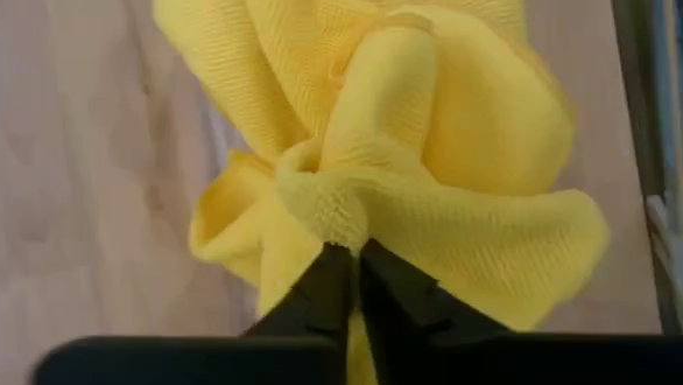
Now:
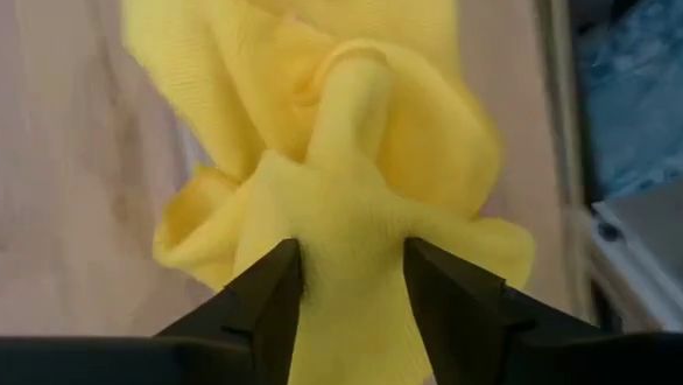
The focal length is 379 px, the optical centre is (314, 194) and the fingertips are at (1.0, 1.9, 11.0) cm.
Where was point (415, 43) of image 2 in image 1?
[473, 2]
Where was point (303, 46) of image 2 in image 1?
[344, 17]
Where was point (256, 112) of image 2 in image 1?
[293, 93]
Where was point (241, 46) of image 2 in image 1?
[276, 20]
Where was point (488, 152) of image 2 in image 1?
[561, 129]
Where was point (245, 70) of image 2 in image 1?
[280, 48]
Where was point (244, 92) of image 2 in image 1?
[279, 72]
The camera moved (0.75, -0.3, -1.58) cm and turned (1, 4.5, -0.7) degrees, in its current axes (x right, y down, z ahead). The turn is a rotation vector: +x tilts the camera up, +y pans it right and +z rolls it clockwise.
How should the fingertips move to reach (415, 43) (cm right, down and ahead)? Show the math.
Same point in image 1: (473, 2)
Lens distortion: small
Without the rotation = (473, 2) rotated by (-1, -4.5, 0.7) degrees = (440, 17)
Parallax in y = 17 - 43 = -26 px
Pixels from centre = 17 - 194 = -177 px
Depth = (focal length · move down - pixels from centre · move ahead) / parallax = (379 · (-0.3) - (-177) · (-1.58)) / (-26) = (-113.7 - 279.66) / (-26) = -393.36 / (-26) = 15.1 cm
Right of the camera = (x - centre x) · depth / focal length = (415 - 314) · 15.1 / 379 = 4.0 cm
Down from the camera = (y - centre y) · depth / focal length = (43 - 194) · 15.1 / 379 = -6.0 cm
From the fingertips = (right, down, depth) - fingertips = (4.0, -6.0, 15.1) - (1.0, 1.9, 11.0) = (3.0, -7.9, 4.1) cm
Between the fingers? no
